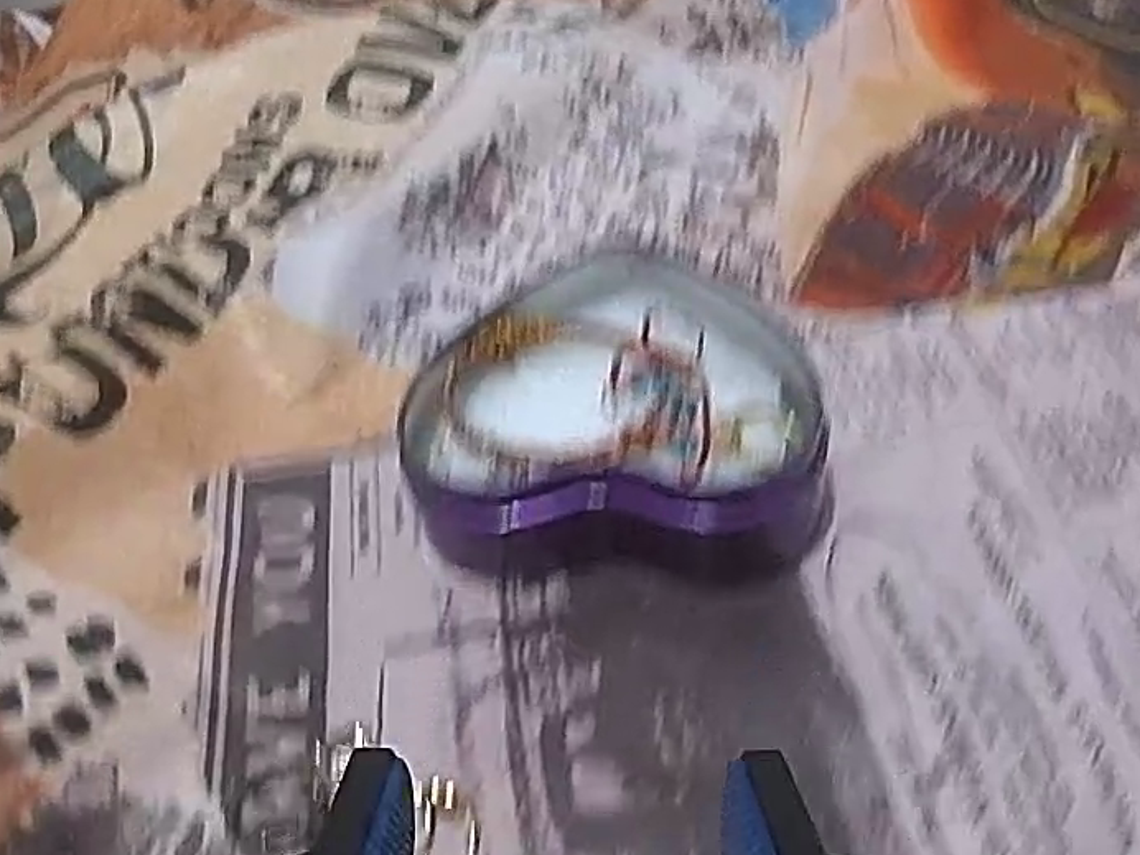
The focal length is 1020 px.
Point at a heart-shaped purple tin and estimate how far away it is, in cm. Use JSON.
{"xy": [628, 406], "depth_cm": 24.2}
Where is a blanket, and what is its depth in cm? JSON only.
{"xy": [1112, 651], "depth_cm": 20.2}
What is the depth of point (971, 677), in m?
0.20
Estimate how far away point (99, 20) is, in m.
0.53
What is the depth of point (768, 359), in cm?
24.1
